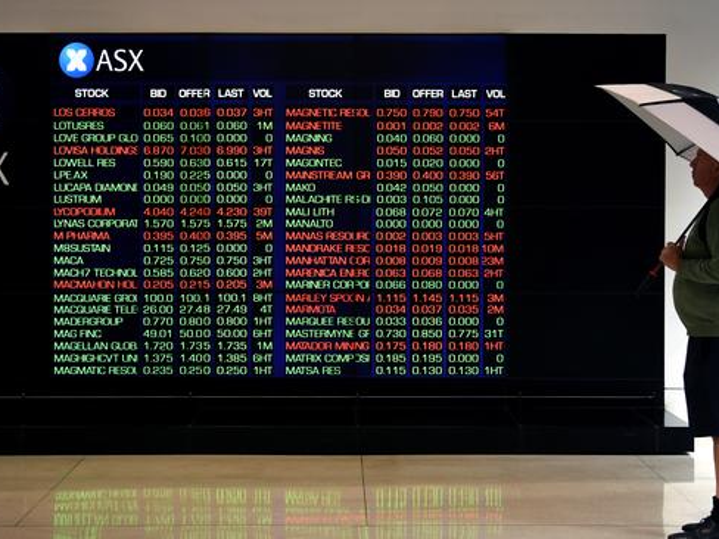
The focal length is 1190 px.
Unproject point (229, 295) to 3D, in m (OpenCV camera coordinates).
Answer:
(-0.70, 0.14, 6.41)

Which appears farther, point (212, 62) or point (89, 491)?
point (212, 62)

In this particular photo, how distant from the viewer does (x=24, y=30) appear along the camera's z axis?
21.5 feet

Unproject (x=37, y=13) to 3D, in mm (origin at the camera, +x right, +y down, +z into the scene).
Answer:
(-1758, -1396, 6547)

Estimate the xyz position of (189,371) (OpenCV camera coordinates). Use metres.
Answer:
(-0.92, 0.55, 6.43)

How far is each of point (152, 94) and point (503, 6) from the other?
1976mm

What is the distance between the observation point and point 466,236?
21.0 ft

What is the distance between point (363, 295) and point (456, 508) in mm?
1649

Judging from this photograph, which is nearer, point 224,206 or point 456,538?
point 456,538

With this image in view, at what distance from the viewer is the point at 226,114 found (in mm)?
6378

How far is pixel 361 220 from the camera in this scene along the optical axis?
252 inches

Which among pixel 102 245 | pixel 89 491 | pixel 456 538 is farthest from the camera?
pixel 102 245

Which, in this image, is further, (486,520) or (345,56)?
(345,56)

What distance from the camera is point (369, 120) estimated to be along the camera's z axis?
6387 millimetres

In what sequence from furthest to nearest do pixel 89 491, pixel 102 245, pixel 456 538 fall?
1. pixel 102 245
2. pixel 89 491
3. pixel 456 538

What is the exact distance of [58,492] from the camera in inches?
211

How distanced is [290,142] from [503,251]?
1.28m

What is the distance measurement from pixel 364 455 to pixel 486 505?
1192mm

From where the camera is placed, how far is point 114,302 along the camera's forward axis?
6384 mm

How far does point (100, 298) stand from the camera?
6.39 m

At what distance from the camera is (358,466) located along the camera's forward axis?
595 cm

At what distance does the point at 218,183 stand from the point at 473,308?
152 centimetres

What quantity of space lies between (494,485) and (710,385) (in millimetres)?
1487
